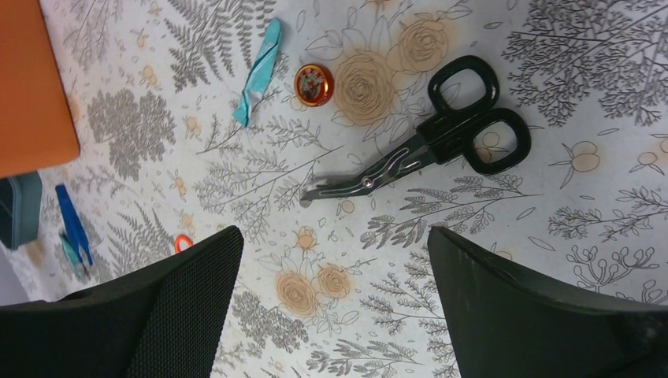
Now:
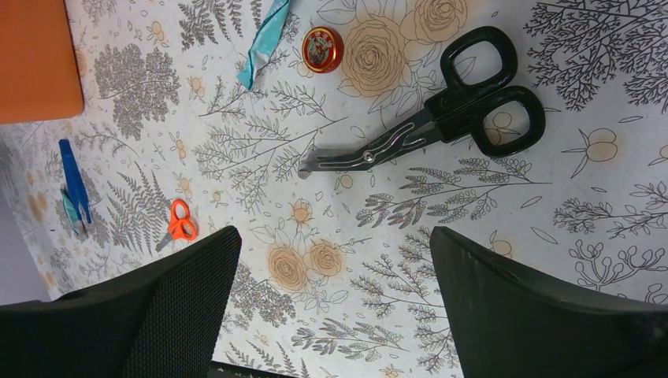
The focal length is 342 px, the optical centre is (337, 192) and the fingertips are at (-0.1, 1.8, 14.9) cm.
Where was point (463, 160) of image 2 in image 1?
[458, 179]
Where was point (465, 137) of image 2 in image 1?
[458, 157]
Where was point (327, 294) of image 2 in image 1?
[338, 316]
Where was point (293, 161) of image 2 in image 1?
[294, 191]
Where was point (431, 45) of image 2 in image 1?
[417, 74]
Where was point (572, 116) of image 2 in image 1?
[555, 131]
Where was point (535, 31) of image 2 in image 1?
[512, 57]
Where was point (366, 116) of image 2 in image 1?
[361, 143]
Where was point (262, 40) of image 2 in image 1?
[255, 79]
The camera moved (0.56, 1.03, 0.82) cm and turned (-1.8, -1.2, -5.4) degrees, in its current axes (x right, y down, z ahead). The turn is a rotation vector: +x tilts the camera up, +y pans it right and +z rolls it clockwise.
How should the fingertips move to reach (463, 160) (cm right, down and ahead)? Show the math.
Match in image 1: (458, 179)
Lens distortion: small
Corrected for the turn = (458, 179) rotated by (1.8, 1.2, 5.4) degrees = (467, 180)
Parallax in y = 180 − 160 = 20 px
Pixels from centre = 180 − 192 = -12 px
Depth = (focal length × move down − pixels from centre × move ahead) ÷ parallax = (342 × 1.03 − (-12) × 0.82) ÷ 20 = (352.26 − (-9.84)) ÷ 20 = 362.1 ÷ 20 = 18.1 cm
Right of the camera = (x − centre x) × depth ÷ focal length = (463 − 337) × 18.1 ÷ 342 = 6.7 cm
Down from the camera = (y − centre y) × depth ÷ focal length = (160 − 192) × 18.1 ÷ 342 = -1.7 cm
From the fingertips = (right, down, depth) − fingertips = (6.7, -1.7, 18.1) − (-0.1, 1.8, 14.9) = (6.8, -3.5, 3.2) cm
Is that point where the fingertips would close? no
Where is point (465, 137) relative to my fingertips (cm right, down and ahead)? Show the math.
Match in image 1: (458, 157)
Lens distortion: small
Corrected for the turn = (458, 157) rotated by (1.8, 1.2, 5.4) degrees = (470, 158)
Parallax in y = 158 − 137 = 21 px
Pixels from centre = 158 − 192 = -34 px
Depth = (focal length × move down − pixels from centre × move ahead) ÷ parallax = (342 × 1.03 − (-34) × 0.82) ÷ 21 = (352.26 − (-27.88)) ÷ 21 = 380.14 ÷ 21 = 18.1 cm
Right of the camera = (x − centre x) × depth ÷ focal length = (465 − 337) × 18.1 ÷ 342 = 6.8 cm
Down from the camera = (y − centre y) × depth ÷ focal length = (137 − 192) × 18.1 ÷ 342 = -2.9 cm
From the fingertips = (right, down, depth) − fingertips = (6.8, -2.9, 18.1) − (-0.1, 1.8, 14.9) = (6.9, -4.7, 3.2) cm
Is that point where the fingertips would close? no
